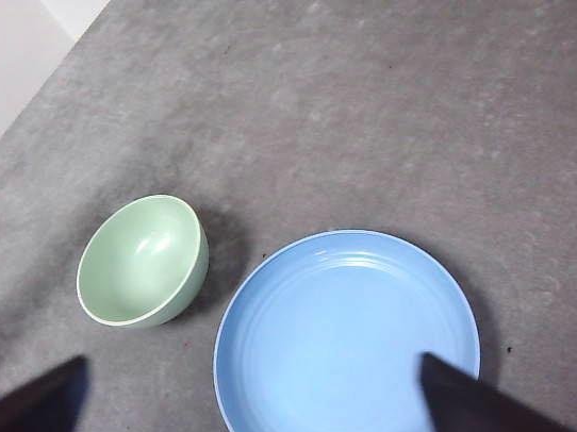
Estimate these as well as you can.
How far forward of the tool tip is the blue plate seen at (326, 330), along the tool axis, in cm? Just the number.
23.6
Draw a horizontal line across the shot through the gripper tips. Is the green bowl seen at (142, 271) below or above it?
above
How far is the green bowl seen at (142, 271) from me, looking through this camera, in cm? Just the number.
50.4
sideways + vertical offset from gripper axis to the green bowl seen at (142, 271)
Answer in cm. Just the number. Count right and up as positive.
[-11.7, -12.8]
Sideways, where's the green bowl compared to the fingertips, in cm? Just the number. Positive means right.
-11.7
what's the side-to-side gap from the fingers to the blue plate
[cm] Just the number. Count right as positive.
+5.9
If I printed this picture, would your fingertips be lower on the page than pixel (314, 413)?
no
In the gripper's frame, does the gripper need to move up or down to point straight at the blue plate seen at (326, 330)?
down
